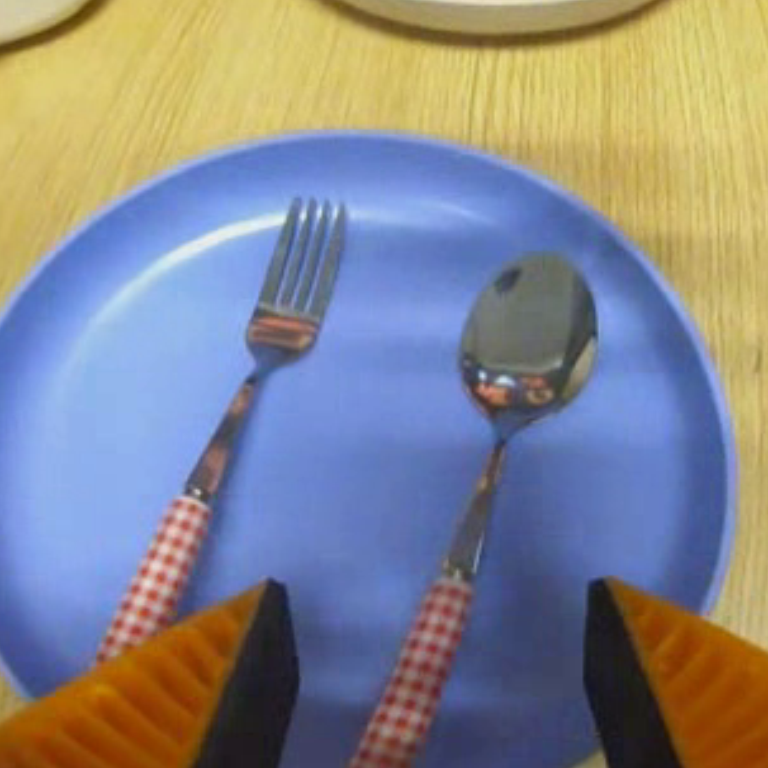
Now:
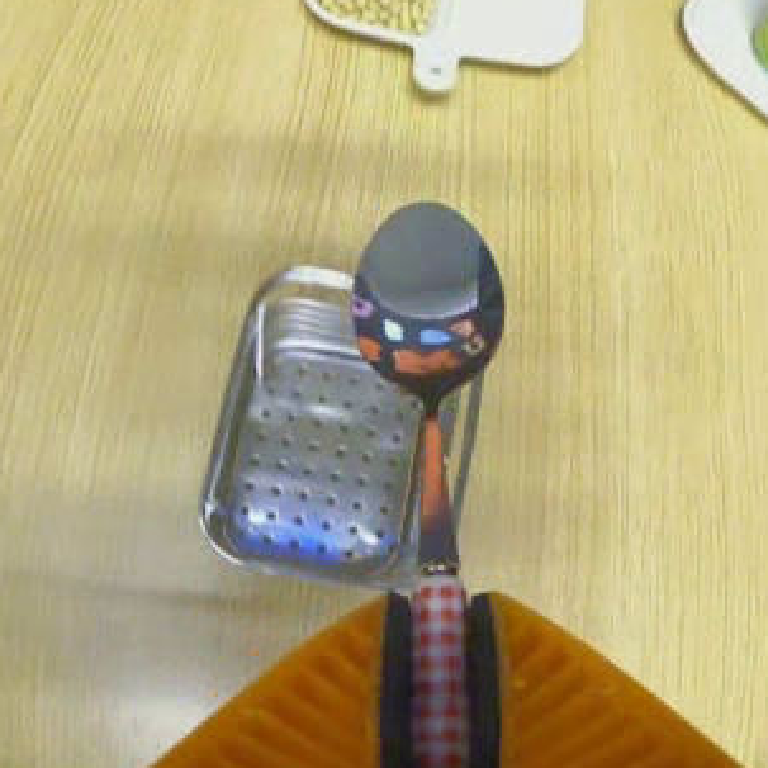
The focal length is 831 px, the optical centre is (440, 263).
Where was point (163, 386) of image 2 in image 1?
out of view
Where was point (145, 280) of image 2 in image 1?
out of view
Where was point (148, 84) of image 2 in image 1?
out of view
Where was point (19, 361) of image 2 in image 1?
out of view
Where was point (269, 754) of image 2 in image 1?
on the gripper
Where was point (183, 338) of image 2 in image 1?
out of view
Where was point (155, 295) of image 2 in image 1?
out of view
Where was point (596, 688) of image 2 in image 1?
on the gripper
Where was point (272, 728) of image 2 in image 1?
on the gripper
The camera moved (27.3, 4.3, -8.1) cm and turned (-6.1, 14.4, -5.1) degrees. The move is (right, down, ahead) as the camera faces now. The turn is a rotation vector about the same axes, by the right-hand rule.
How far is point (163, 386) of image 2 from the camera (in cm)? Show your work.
In image 1: out of view, so can't triangulate
Estimated depth ≈ 32.6 cm
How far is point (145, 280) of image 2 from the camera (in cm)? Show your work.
In image 1: out of view, so can't triangulate
Estimated depth ≈ 34.4 cm
